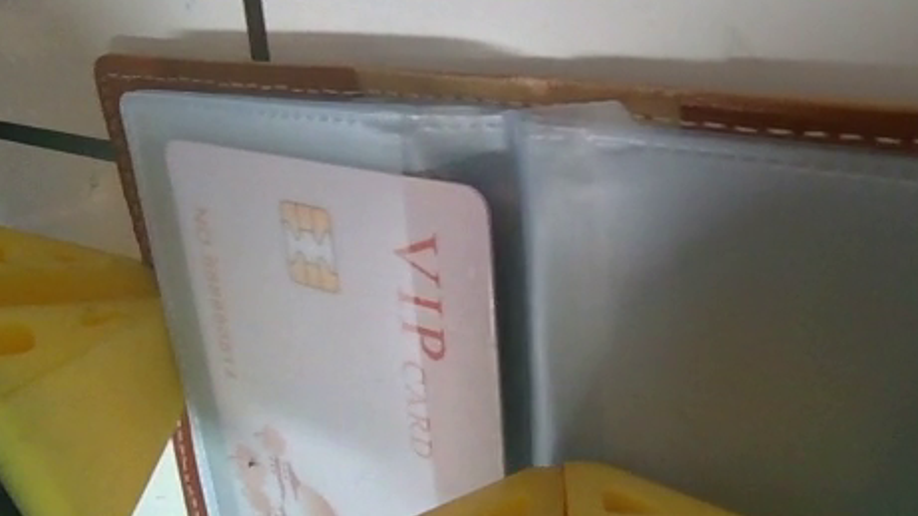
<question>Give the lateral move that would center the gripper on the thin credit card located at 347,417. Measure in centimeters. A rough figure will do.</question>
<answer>Left by 3 cm</answer>
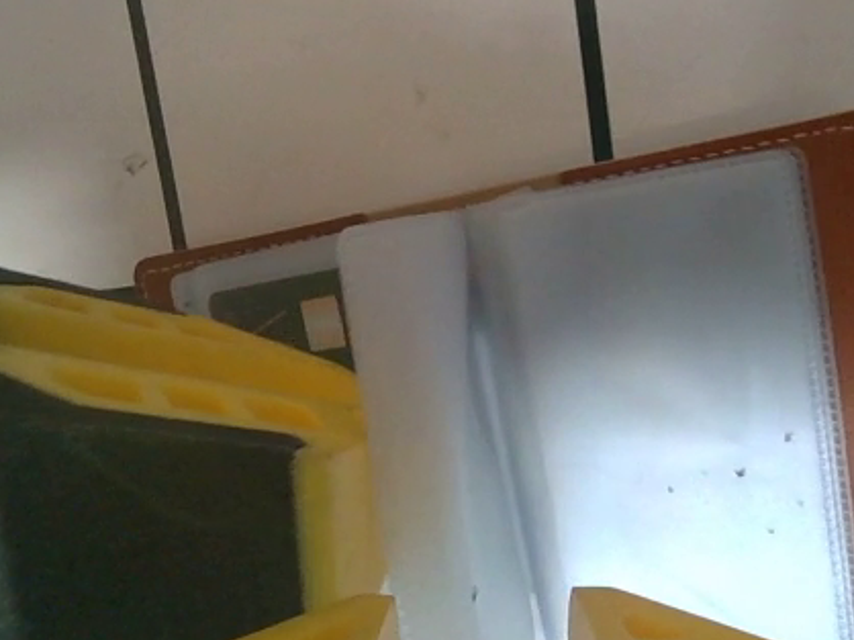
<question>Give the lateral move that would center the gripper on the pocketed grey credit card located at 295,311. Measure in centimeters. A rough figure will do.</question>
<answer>Left by 4 cm</answer>
